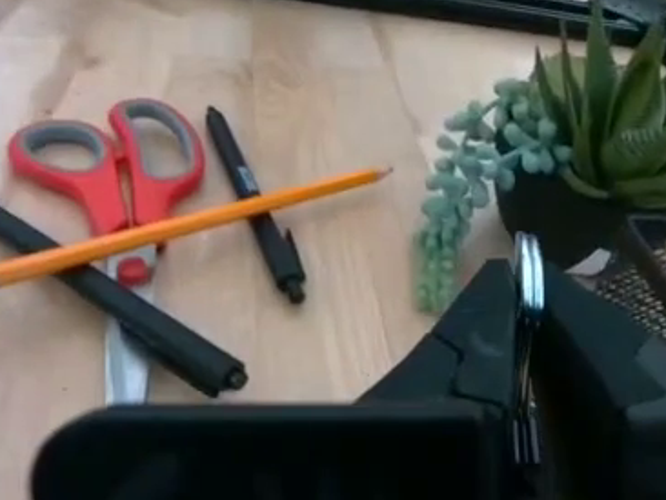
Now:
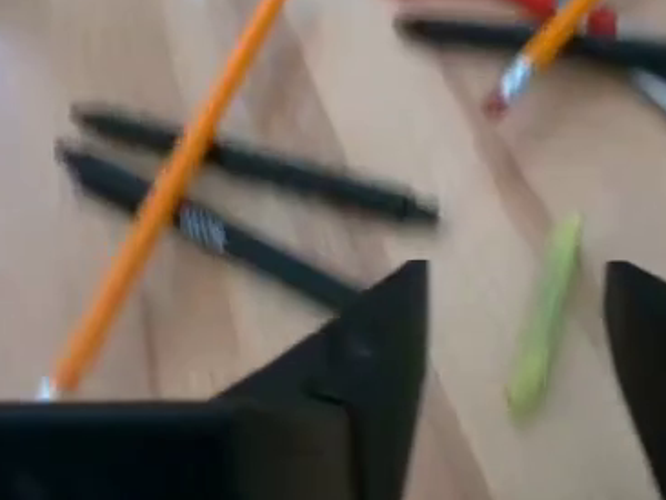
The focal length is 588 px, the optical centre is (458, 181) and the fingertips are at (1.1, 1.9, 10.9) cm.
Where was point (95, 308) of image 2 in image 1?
out of view
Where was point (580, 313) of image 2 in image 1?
out of view
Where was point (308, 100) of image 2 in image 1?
out of view
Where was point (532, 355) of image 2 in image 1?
out of view
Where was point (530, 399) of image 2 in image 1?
out of view
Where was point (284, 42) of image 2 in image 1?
out of view
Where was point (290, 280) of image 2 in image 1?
out of view
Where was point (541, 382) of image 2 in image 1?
out of view
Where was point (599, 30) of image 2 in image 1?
[124, 276]
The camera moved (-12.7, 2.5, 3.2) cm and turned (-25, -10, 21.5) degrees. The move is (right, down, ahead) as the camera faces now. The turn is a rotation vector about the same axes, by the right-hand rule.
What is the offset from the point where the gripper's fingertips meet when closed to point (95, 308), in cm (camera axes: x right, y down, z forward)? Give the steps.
Same point in image 1: out of view, so can't triangulate
Estimated depth ≈ 15.5 cm
Right of the camera = (x - centre x) * depth / focal length = (95 - 458) * 15.5 / 588 = -9.6 cm
Down from the camera = (y - centre y) * depth / focal length = (308 - 181) * 15.5 / 588 = 3.3 cm
Offset = (right, down, depth) - fingertips = (-9.6, 3.3, 15.5) - (1.1, 1.9, 10.9) = (-10.7, 1.4, 4.6) cm
Would closing now pinch that exact spot? no
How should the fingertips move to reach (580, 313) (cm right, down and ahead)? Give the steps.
Same point in image 1: out of view, so can't triangulate
Estimated depth ≈ 15.4 cm
Right of the camera = (x - centre x) * depth / focal length = (580 - 458) * 15.4 / 588 = 3.2 cm
Down from the camera = (y - centre y) * depth / focal length = (313 - 181) * 15.4 / 588 = 3.5 cm
Offset = (right, down, depth) - fingertips = (3.2, 3.5, 15.4) - (1.1, 1.9, 10.9) = (2.1, 1.6, 4.5) cm
Would closing now pinch that exact spot? no
